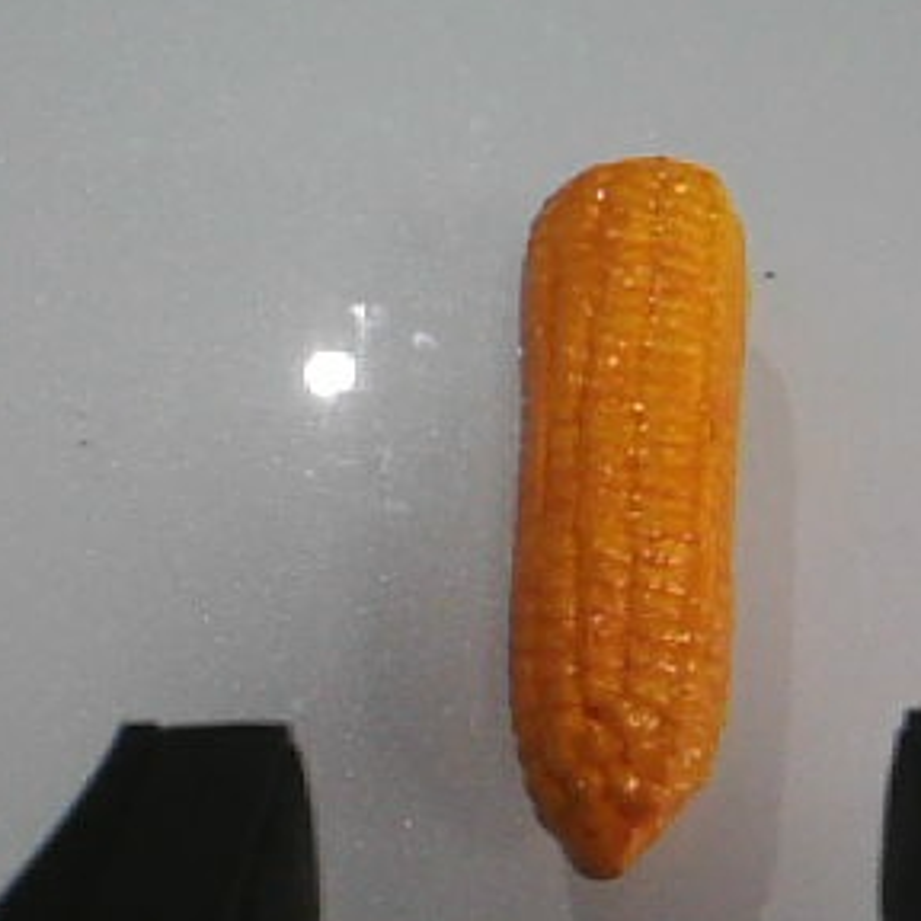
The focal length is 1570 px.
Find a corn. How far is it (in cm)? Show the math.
Position in the image: (631, 270)
Opposite edges: (615, 875), (639, 162)
Size in the image = √((639 - 615)² + (875 - 162)²) = 713 px
True size ≈ 13.1 cm
Depth = focal length × true size / size in the image = 1570 × 13.1 / 713 = 28.8 cm
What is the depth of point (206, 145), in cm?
36.5
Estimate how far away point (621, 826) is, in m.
0.257
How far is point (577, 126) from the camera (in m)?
0.362
